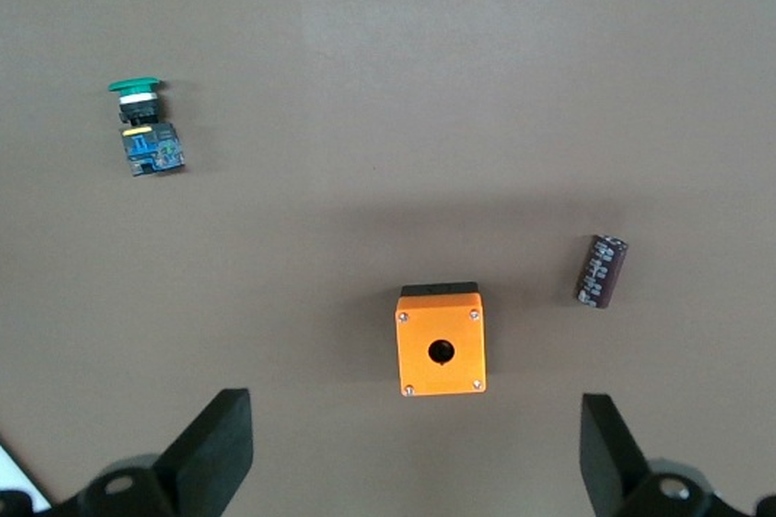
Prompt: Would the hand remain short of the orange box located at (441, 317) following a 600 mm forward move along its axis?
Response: no

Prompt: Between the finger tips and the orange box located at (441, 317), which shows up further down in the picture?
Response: the finger tips

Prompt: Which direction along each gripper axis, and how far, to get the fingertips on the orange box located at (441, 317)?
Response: left 1 mm, down 70 mm, forward 298 mm

